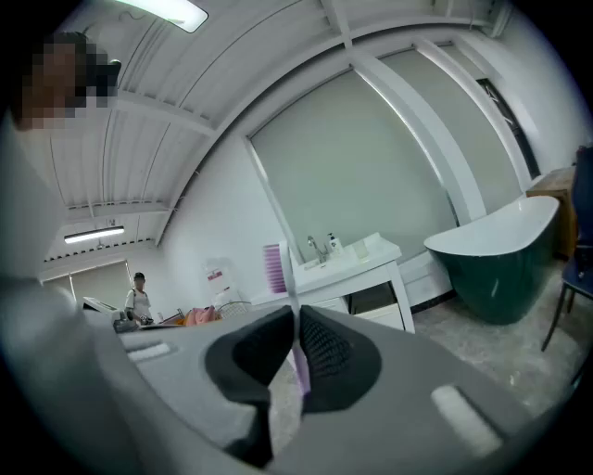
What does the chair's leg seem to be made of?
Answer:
Dark metal
Camera-to-spot at <361, 247> range? Answer in a sentence.
Answer:
I'd estimate 0.80 metres.
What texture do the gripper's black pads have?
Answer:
The black pads have a textured, grid-like surface.
what depth is point <172, 261> at
Tell me briefly.
Answer:
Depth: 2.58 metres.
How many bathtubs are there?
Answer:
One
